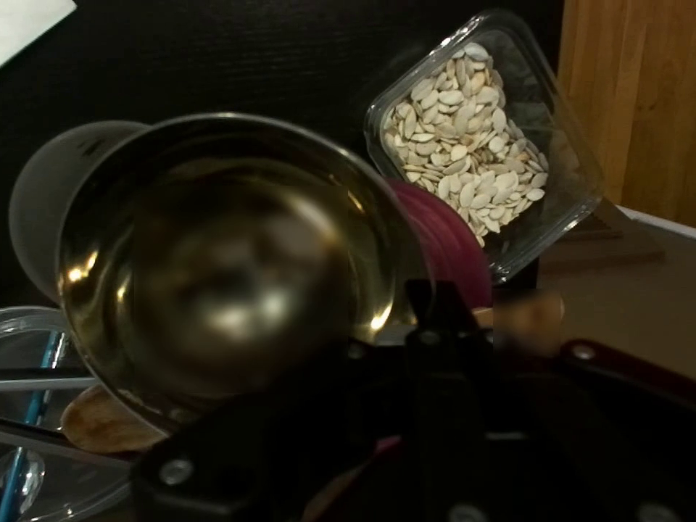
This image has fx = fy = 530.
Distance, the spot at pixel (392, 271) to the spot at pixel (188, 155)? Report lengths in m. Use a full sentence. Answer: The distance of the spot at pixel (392, 271) from the spot at pixel (188, 155) is about 0.080 metres.
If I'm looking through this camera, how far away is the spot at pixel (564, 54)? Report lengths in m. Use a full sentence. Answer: The camera is separated from the spot at pixel (564, 54) by 1.251 metres.
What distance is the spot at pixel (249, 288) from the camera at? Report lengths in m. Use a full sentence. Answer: The camera sees the spot at pixel (249, 288) at a depth of 0.202 metres.
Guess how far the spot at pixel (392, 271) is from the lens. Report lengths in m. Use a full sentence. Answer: The spot at pixel (392, 271) appears at a camera distance of 0.190 metres.
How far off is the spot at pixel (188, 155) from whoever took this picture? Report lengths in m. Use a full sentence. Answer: The estimated depth of the spot at pixel (188, 155) from the camera is 0.173 metres.
